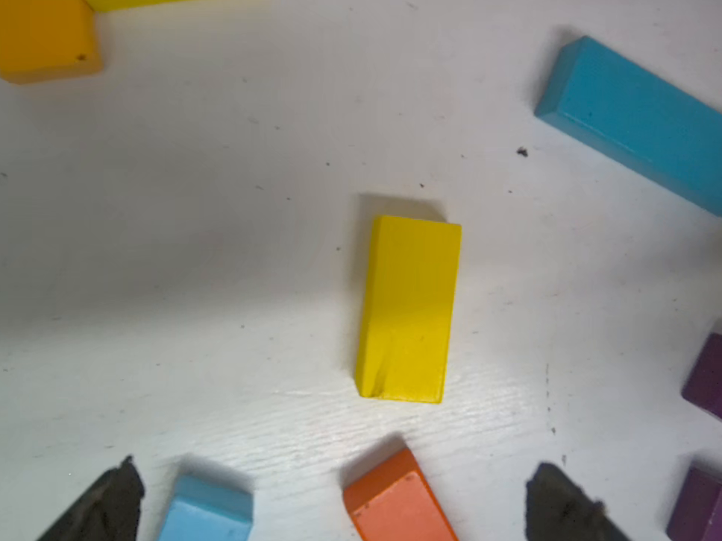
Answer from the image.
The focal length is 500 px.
viewer distance to the short yellow block at <406, 308>:
17.9 cm.
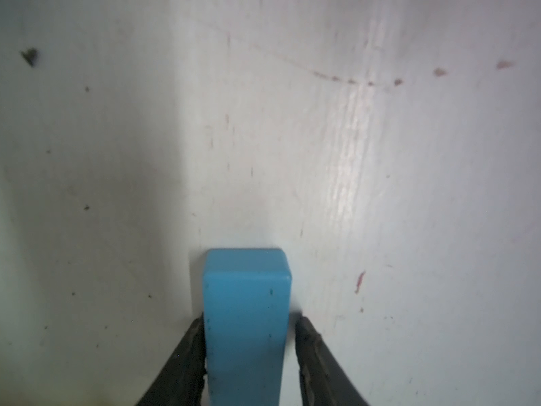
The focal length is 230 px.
viewer distance to the blue block at <247, 309>:
7.6 cm.
